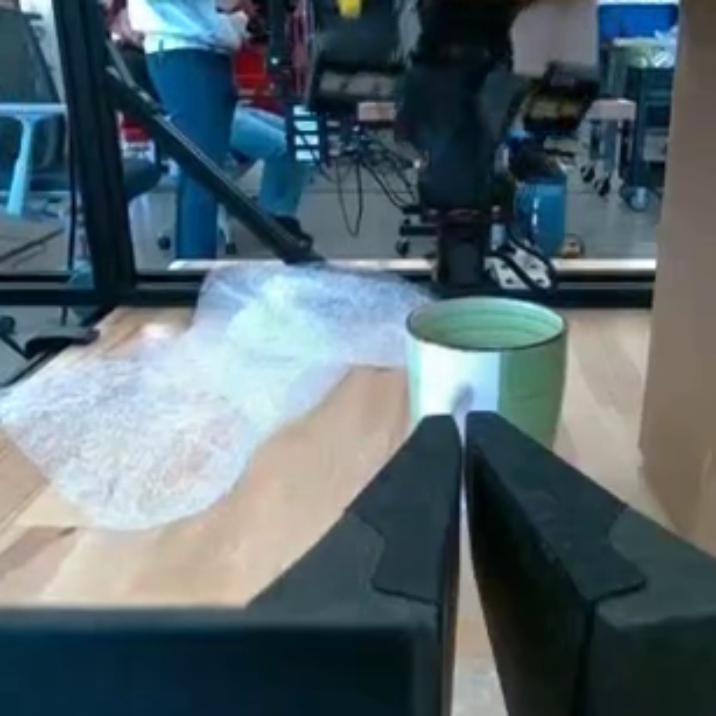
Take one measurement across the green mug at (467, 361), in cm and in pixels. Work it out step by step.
True size ~ 8.6 cm
Edges: (409, 353), (566, 377)
Size in pixels = sqrt((566 - 409)**2 + (377 - 353)**2) = 159 px
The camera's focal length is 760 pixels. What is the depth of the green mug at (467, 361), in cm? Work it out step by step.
Distance = focal length * true size / size in pixels = 760 * 8.6 / 159 = 41.1 cm
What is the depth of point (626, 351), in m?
0.644
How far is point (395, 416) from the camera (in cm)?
53.6
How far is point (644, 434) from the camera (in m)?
0.457
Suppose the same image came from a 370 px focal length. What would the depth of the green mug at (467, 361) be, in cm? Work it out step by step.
Distance = focal length * true size / size in pixels = 370 * 8.6 / 159 = 20.0 cm
